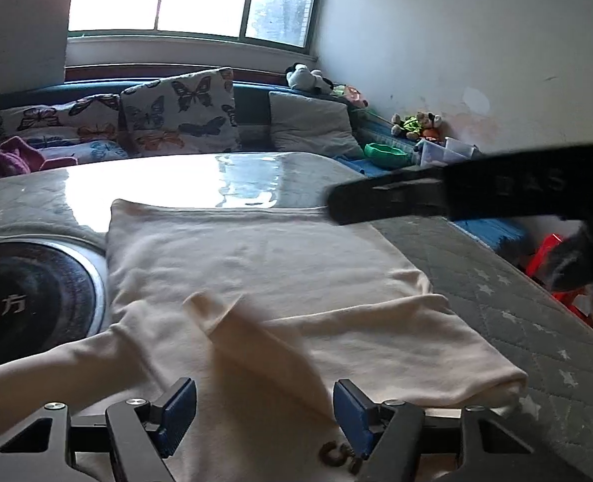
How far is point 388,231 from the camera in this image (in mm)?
466

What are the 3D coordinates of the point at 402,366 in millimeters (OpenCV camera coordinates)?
(72, 81, 231)

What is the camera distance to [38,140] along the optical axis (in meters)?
1.310

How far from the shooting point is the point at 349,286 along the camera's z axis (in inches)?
12.44

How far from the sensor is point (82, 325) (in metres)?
0.223

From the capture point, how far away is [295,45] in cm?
296.4

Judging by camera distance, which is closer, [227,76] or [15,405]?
[15,405]

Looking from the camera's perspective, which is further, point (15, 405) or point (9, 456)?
point (15, 405)

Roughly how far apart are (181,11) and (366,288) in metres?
2.800

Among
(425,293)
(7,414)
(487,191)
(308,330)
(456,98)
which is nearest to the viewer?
(487,191)

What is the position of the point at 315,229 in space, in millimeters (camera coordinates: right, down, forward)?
(21, -13, 412)

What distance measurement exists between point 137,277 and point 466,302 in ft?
1.009

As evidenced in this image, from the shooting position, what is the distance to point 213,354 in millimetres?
204

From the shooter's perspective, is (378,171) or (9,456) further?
(378,171)

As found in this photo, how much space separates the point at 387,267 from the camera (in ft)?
1.193

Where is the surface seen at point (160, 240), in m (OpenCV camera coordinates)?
(-0.122, -0.002, 0.323)

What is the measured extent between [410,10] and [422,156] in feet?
3.763

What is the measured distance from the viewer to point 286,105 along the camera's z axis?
215.4 centimetres

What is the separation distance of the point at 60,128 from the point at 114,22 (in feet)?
4.101

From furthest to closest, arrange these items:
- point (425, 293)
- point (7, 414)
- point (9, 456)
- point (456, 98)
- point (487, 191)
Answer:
point (456, 98)
point (425, 293)
point (7, 414)
point (487, 191)
point (9, 456)

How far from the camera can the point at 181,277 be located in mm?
278

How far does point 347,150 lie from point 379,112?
0.627m

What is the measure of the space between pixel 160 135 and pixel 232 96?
46.5cm
